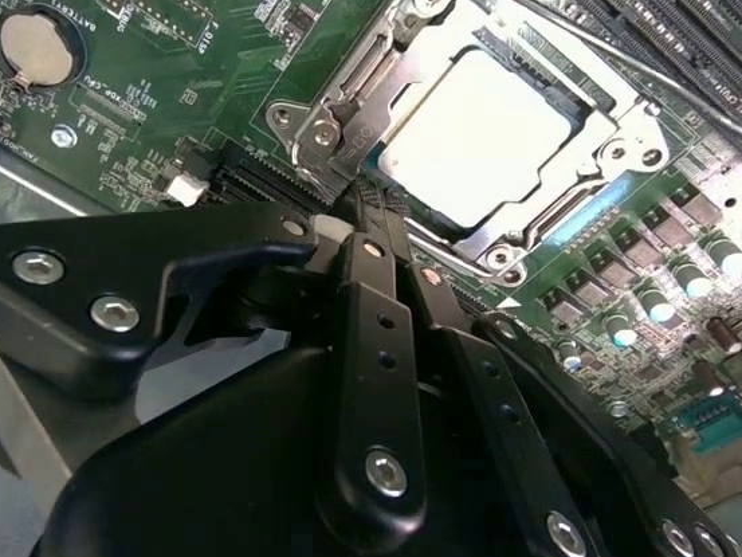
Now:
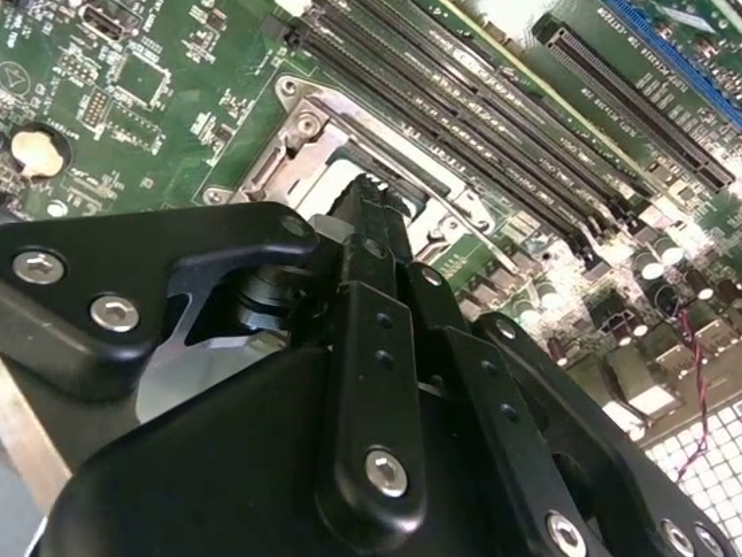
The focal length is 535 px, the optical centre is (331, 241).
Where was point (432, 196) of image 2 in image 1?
[594, 111]
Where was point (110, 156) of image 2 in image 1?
[139, 56]
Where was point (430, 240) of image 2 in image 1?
[579, 178]
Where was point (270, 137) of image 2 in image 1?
[370, 21]
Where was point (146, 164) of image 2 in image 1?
[189, 68]
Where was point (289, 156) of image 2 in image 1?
[398, 48]
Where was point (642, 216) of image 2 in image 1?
out of view
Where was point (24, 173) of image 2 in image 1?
[19, 79]
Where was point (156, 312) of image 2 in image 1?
on the gripper
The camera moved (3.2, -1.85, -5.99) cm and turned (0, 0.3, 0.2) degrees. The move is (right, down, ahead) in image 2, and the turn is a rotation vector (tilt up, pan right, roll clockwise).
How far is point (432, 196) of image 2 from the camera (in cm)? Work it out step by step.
In image 1: (594, 111)
Lens distortion: small
Without the rotation = (594, 111) rotated by (0, -0.3, -0.2) degrees = (590, 110)
Disparity in x = 590 - 432 = 158 px
Pixels from centre = 590 - 331 = 259 px
Depth = (focal length × move right - pixels from centre × move ahead) / disparity = (535 × 3.2 - 259 × (-5.99)) / 158 = (1712 - (-1551.41)) / 158 = 3263.41 / 158 = 20.7 cm
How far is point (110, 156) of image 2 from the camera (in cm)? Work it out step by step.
In image 1: (139, 56)
Lens distortion: small
Without the rotation = (139, 56) rotated by (0, -0.3, -0.2) degrees = (135, 56)
Disparity in y = 56 - 156 = -100 px
Pixels from centre = 56 - 241 = -185 px
Depth = (focal length × move down - pixels from centre × move ahead) / disparity = (535 × (-1.85) - (-185) × (-5.99)) / (-100) = (-989.75 - 1108.15) / (-100) = -2097.9 / (-100) = 21.0 cm
